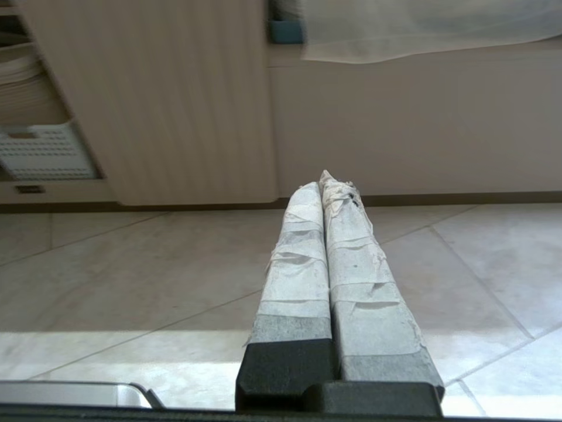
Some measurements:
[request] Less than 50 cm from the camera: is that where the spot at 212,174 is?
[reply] no
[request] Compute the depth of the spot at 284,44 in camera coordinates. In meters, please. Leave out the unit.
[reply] 0.729
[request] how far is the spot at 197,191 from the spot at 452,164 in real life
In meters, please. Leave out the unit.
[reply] 0.611
